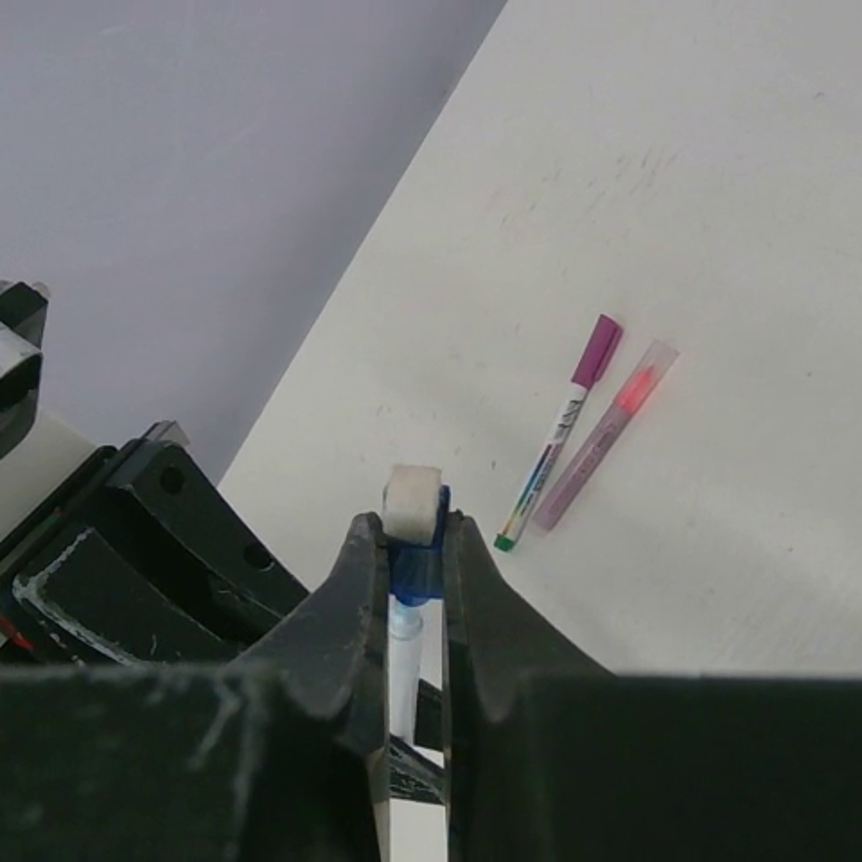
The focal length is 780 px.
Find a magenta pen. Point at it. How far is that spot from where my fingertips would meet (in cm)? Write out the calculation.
Where the fingertips would meet: pixel (422, 530), depth ≈ 14.9 cm
Magenta pen: pixel (658, 360), depth ≈ 39.3 cm
Forward = object depth - fingertip depth = 39.3 - 14.9 = 24.4 cm
Right of the fingertips ≈ 11.7 cm
Down from the fingertips ≈ -5.7 cm
Distance = √(forward² + right² + down²) = √(24.4² + 11.7² + (-5.7)²) = 27.7 cm
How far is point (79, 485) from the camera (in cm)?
21.7
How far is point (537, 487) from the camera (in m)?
0.421
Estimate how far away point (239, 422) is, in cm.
79.6
